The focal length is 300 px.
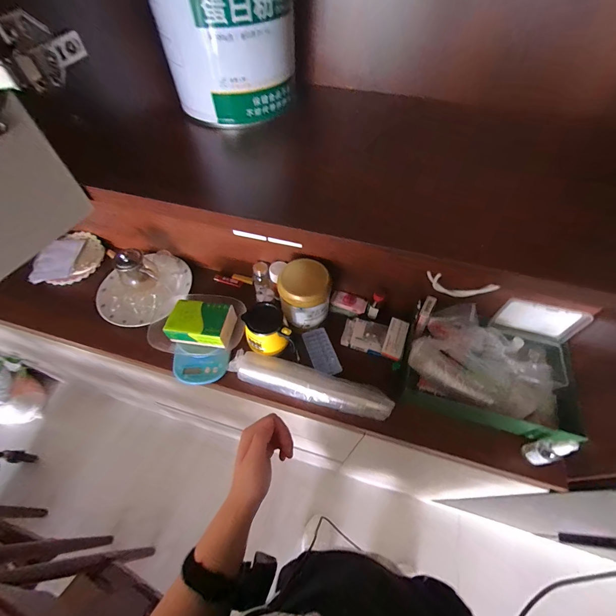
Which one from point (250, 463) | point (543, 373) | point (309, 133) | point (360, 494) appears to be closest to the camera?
point (250, 463)

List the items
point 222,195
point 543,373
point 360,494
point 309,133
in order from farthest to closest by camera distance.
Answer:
point 360,494 → point 543,373 → point 222,195 → point 309,133

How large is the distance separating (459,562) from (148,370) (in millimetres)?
1517

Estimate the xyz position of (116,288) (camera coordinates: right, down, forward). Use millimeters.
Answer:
(-510, -52, 796)

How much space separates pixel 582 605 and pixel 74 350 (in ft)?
7.812

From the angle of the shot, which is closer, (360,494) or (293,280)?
(293,280)

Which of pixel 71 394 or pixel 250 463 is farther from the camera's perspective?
pixel 71 394

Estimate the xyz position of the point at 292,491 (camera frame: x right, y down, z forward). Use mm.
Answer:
(-64, 762, 1238)

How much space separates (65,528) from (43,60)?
5.581 ft

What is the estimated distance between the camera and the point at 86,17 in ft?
0.987

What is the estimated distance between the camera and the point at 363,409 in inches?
25.33

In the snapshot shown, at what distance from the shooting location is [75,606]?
2.676 ft

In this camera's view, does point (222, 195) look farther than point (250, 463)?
Yes

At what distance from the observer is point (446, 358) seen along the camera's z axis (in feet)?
2.042

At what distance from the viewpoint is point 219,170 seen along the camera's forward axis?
1.620 ft

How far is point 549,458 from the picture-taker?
0.574 meters

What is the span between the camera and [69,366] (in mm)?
1353

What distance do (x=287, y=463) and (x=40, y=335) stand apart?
3.559 ft

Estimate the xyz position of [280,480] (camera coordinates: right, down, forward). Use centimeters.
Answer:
(-11.4, 71.7, 124.2)

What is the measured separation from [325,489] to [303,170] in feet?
4.394

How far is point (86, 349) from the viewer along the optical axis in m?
1.251

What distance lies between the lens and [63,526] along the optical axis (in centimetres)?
124.3

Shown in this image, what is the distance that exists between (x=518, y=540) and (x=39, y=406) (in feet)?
7.121
